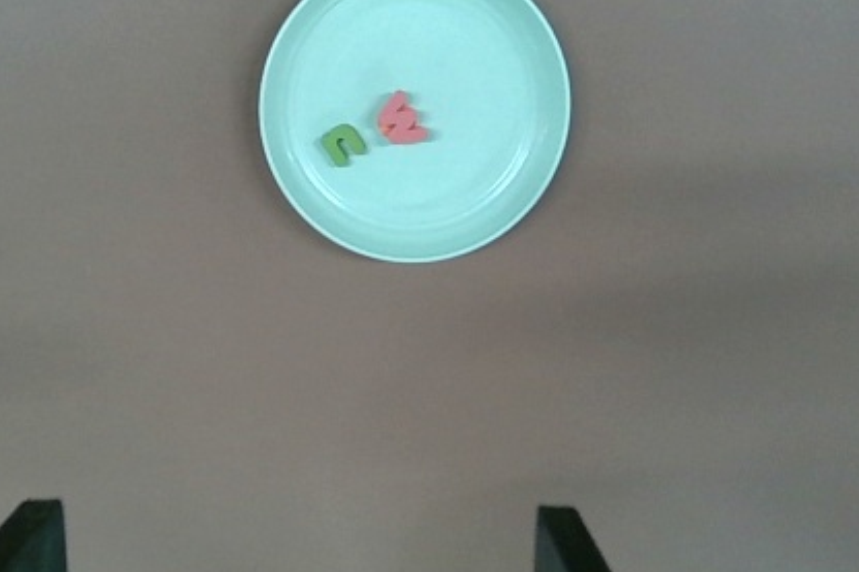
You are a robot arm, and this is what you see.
left-right and up-down from the tool axis to the green plate seen at (461, 25)	8 cm to the right and 15 cm up
the green plate seen at (461, 25) depth estimate	51 cm
